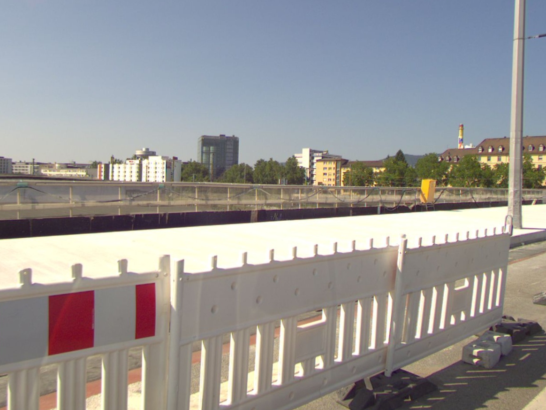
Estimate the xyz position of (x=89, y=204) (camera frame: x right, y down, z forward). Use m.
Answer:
(-4.29, 0.00, 10.49)

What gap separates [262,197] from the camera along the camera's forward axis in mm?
14902

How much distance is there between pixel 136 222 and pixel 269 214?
16.2 feet

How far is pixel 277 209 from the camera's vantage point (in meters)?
15.5

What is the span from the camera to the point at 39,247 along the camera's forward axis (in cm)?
772

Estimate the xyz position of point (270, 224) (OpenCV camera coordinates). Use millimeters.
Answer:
(-81, 516, 13163)

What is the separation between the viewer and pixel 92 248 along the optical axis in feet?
25.9

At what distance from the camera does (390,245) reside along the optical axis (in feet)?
33.6

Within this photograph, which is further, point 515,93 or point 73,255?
point 515,93

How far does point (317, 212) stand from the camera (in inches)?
673

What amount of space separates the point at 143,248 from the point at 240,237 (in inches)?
104

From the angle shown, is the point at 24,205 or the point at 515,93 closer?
the point at 24,205

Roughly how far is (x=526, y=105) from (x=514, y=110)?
321mm

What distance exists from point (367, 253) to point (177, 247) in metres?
3.57

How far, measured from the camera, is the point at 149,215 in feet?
38.6

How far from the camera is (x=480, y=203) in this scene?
29.1 meters

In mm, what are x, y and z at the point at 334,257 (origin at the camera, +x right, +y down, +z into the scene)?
(1037, 871, 8340)

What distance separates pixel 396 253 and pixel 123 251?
5055 mm

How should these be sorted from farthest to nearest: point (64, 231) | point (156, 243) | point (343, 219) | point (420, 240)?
point (343, 219) → point (420, 240) → point (64, 231) → point (156, 243)

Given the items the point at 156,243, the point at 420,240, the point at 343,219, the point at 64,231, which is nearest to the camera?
the point at 156,243

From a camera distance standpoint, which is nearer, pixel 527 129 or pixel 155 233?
pixel 155 233

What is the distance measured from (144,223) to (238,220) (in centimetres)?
335

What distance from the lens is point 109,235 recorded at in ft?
31.4
